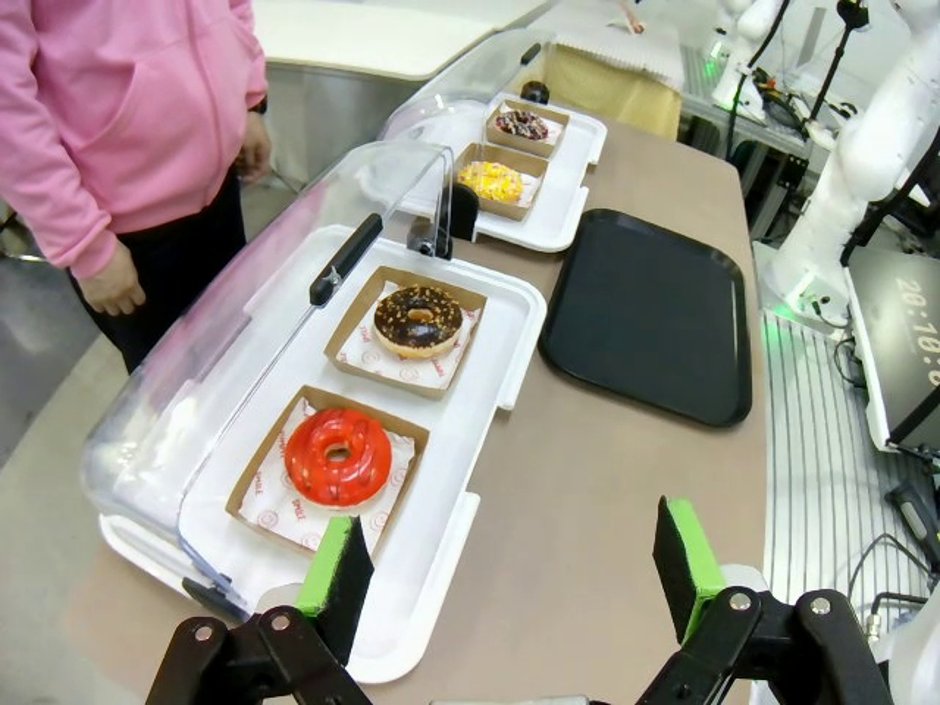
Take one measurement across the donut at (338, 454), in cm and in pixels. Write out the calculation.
True size ≈ 8.9 cm
Edges: (285, 458), (389, 458)
Size in pixels = 389 − 285 = 104 px
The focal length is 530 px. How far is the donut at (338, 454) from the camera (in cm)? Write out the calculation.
Distance from the camera = focal length × true size / size in pixels = 530 × 8.9 / 104 = 45.4 cm
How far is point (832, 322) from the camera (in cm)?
89.1
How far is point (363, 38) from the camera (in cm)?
122.5
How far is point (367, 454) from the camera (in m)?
0.436
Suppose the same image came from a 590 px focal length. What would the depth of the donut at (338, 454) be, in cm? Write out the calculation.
Distance from the camera = focal length × true size / size in pixels = 590 × 8.9 / 104 = 50.5 cm
